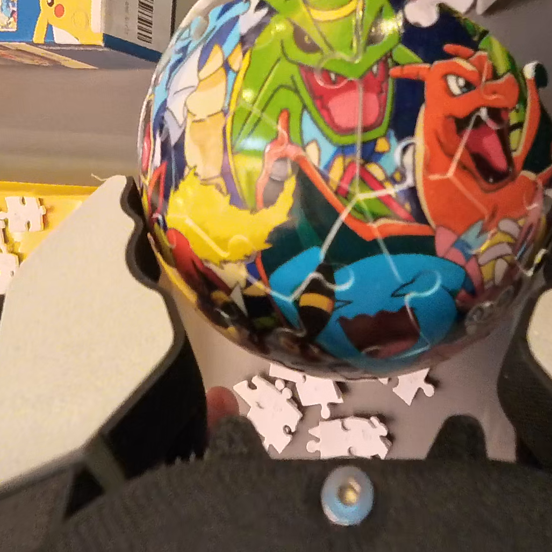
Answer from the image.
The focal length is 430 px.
Tell me the distance between the camera and the partly built puzzle ball located at column 338, row 169. Measure in meters.
0.072
Can you tell how far the surface at column 112, row 228 is from the camera (meters)?
0.103
I need to know: is the surface at column 382, row 105 over 0.03 metres from the camera? Answer yes or no.
yes
If you measured from the camera, would the surface at column 116, row 428 or the surface at column 15, row 165 be closer?
surface at column 116, row 428
